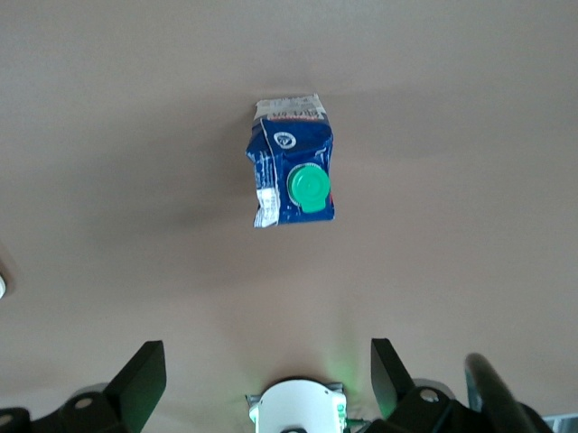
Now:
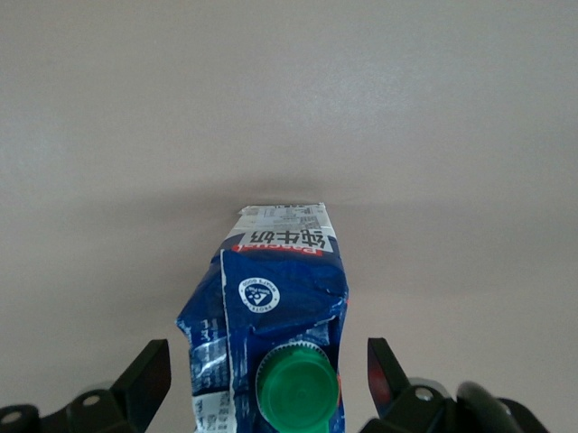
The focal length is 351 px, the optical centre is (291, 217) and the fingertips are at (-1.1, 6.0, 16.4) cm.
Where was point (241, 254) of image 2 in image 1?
[272, 121]
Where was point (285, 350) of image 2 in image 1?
[300, 166]
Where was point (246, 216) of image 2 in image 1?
[261, 107]
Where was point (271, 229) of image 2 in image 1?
[283, 111]
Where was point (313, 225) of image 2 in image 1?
[311, 107]
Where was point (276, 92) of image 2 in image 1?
[276, 5]
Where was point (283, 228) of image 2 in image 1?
[291, 110]
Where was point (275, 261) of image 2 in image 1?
[291, 124]
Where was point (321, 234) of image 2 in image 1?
[316, 111]
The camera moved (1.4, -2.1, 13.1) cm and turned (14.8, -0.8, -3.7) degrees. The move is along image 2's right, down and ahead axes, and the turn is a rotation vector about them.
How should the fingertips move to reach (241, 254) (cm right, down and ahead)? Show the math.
In image 1: (272, 121)
Lens distortion: small
With the camera's turn undone = (272, 121) rotated by (-14.8, 0.8, 3.7) degrees = (281, 213)
Disparity in y = 213 - 254 = -41 px
Pixels from centre = 213 - 217 = -4 px
Depth = (focal length · move down - pixels from centre · move ahead) / disparity = (351 · (-2.1) - (-4) · 13.1) / (-41) = (-737.1 - (-52.4)) / (-41) = -684.7 / (-41) = 16.7 cm
Right of the camera = (x - centre x) · depth / focal length = (241 - 291) · 16.7 / 351 = -2.4 cm
Down from the camera = (y - centre y) · depth / focal length = (254 - 217) · 16.7 / 351 = 1.8 cm
Offset = (right, down, depth) - fingertips = (-2.4, 1.8, 16.7) - (-1.1, 6.0, 16.4) = (-1.3, -4.2, 0.3) cm
Between the fingers? no
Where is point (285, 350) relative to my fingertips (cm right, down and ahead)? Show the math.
In image 1: (300, 166)
Lens distortion: small
With the camera's turn undone = (300, 166) rotated by (-14.8, 0.8, 3.7) degrees = (305, 258)
Disparity in y = 258 - 350 = -92 px
Pixels from centre = 258 - 217 = 41 px
Depth = (focal length · move down - pixels from centre · move ahead) / disparity = (351 · (-2.1) - 41 · 13.1) / (-92) = (-737.1 - 537.1) / (-92) = -1274.2 / (-92) = 13.8 cm
Right of the camera = (x - centre x) · depth / focal length = (285 - 291) · 13.8 / 351 = -0.2 cm
Down from the camera = (y - centre y) · depth / focal length = (350 - 217) · 13.8 / 351 = 5.2 cm
Offset = (right, down, depth) - fingertips = (-0.2, 5.2, 13.8) - (-1.1, 6.0, 16.4) = (0.9, -0.8, -2.6) cm
Between the fingers? maybe
